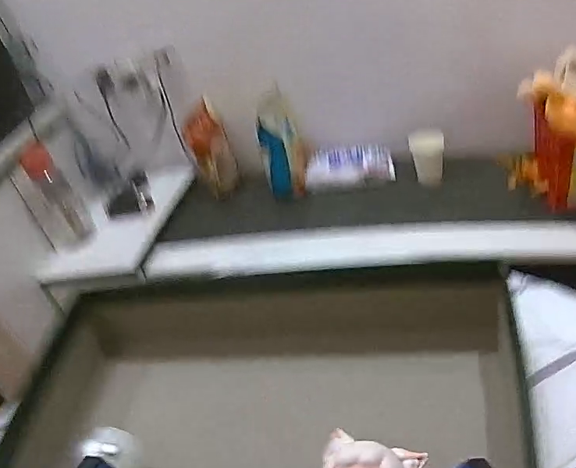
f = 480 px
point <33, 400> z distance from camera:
25.5cm
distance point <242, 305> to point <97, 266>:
79.9cm
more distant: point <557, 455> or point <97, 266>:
point <97, 266>
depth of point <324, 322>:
28.4cm
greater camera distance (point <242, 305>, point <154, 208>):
point <154, 208>
